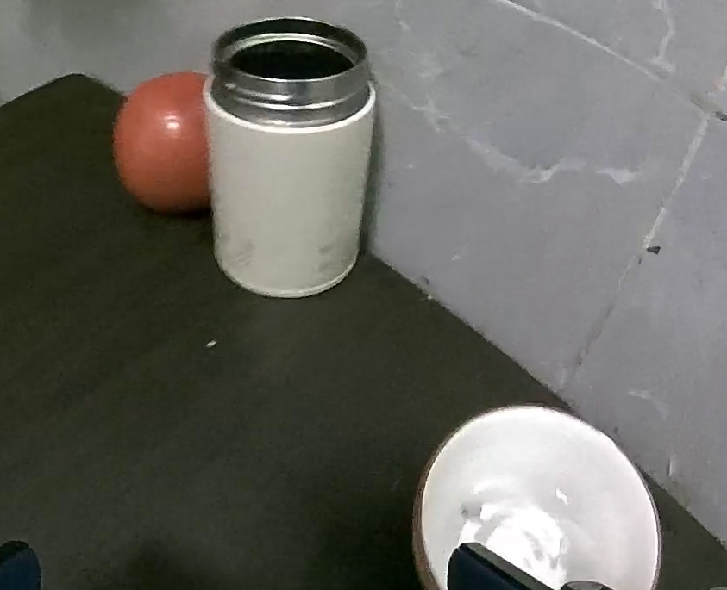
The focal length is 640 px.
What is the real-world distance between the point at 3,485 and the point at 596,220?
0.789ft

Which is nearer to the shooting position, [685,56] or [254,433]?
[685,56]

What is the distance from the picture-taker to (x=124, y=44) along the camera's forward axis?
363 mm

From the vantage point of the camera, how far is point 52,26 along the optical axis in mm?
413

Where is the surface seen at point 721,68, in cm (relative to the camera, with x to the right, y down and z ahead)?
(10.5, -6.8, 15.8)

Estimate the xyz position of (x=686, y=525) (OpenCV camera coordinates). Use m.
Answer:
(0.141, 0.089, 0.236)

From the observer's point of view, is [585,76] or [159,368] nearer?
[585,76]

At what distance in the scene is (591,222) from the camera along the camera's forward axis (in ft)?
0.727

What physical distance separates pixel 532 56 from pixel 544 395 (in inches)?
5.56

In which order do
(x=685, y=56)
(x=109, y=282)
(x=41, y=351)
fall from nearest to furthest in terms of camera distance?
(x=685, y=56) < (x=41, y=351) < (x=109, y=282)

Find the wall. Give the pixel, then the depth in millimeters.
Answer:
[626,61], 179 millimeters

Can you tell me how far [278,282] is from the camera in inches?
11.07

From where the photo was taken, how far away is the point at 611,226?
0.216 metres

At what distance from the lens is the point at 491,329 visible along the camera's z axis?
0.943 feet

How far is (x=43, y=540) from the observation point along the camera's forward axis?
0.652 ft

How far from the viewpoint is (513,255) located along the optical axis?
257 millimetres

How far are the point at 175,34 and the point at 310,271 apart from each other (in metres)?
0.161

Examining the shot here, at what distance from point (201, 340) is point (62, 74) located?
0.307 meters
